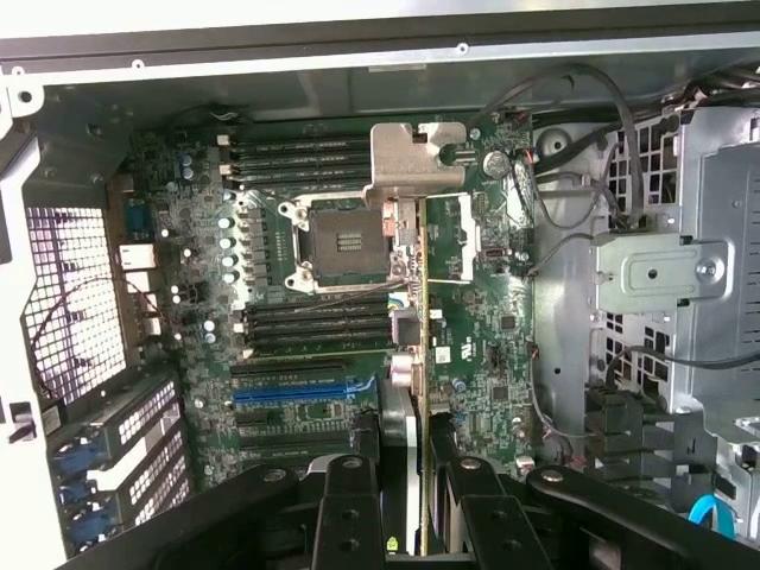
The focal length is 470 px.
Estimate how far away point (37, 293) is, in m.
0.243
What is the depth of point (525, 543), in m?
0.073
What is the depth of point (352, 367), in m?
0.373
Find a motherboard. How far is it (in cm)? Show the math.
Location: (325, 272)
Endpoints: (144, 307), (531, 293)
Size in pixels = sqrt((531 - 144)^2 + (307 - 293)^2) = 387 px
Actual size ≈ 29.7 cm
Distance = focal length * actual size / size in pixels = 470 * 29.7 / 387 = 36.1 cm
